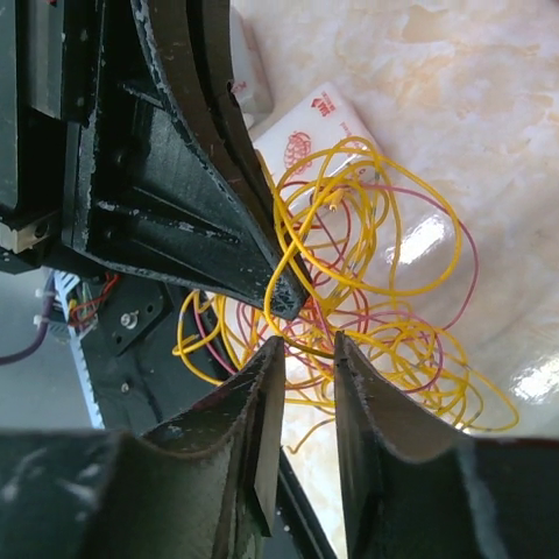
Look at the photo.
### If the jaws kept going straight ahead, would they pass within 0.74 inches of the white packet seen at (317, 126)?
no

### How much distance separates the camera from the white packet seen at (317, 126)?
about 11.6 inches

